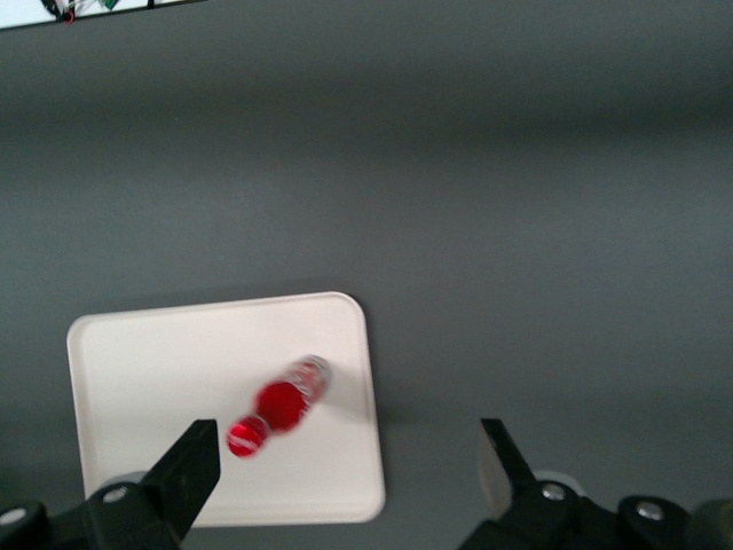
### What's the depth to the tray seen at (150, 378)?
about 0.520 meters

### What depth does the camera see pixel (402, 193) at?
about 0.476 meters

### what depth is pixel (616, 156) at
about 0.449 meters

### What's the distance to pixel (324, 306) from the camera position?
about 0.491 meters

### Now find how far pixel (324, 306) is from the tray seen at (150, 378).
about 0.230 meters

